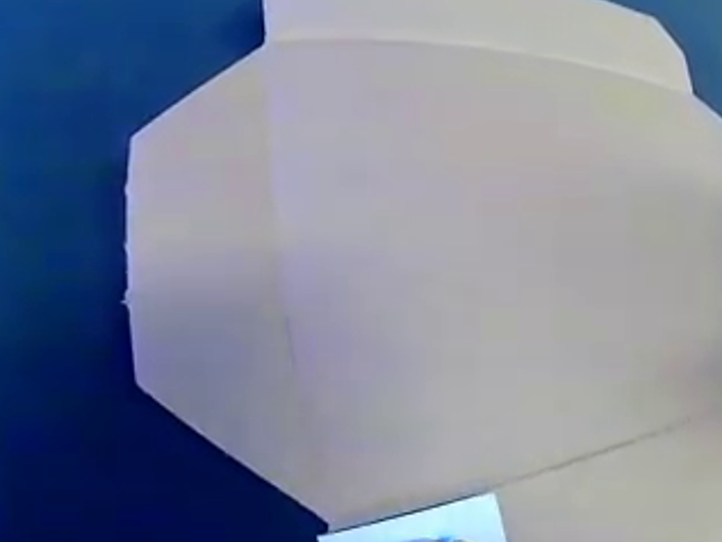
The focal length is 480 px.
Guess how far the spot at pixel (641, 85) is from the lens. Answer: 6.8 inches
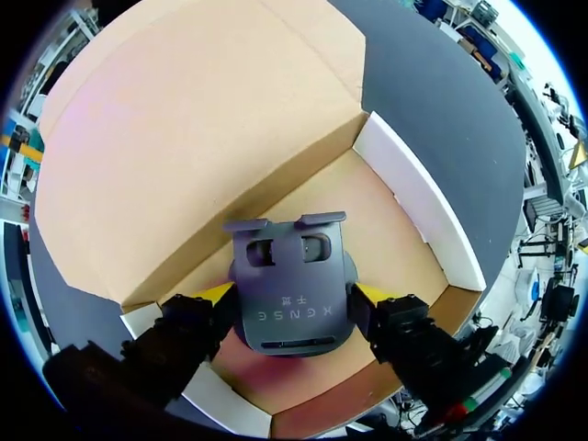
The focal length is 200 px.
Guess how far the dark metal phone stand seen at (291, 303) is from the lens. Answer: 3.6 inches
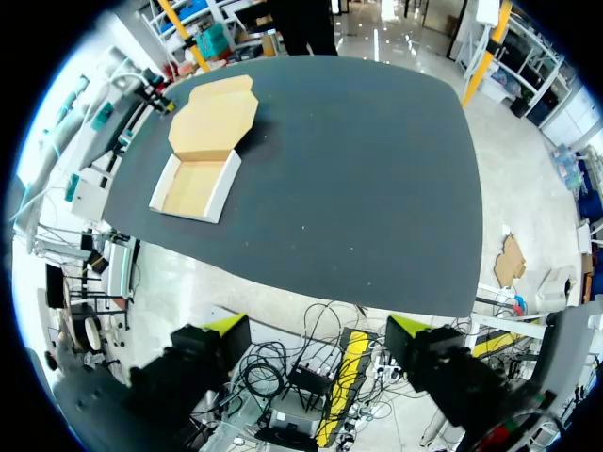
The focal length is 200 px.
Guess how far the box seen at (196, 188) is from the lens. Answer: 14.4 inches
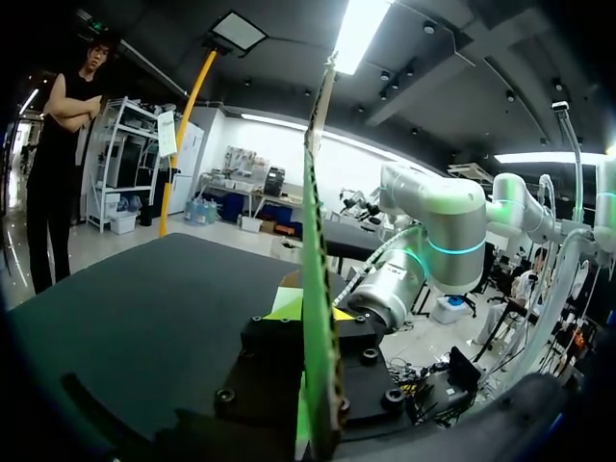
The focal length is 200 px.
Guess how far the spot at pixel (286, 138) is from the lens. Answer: 183.7 inches
